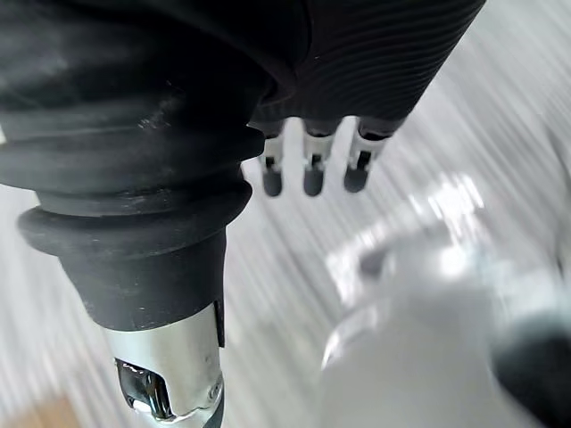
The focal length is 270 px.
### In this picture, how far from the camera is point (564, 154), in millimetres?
~492 mm.

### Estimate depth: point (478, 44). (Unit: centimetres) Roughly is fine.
~51 cm.

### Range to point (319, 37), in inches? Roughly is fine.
~2 in.

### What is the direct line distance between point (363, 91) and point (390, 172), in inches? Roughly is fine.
~21 in.

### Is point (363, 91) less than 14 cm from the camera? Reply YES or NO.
YES.

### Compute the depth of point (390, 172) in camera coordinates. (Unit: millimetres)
~575 mm.

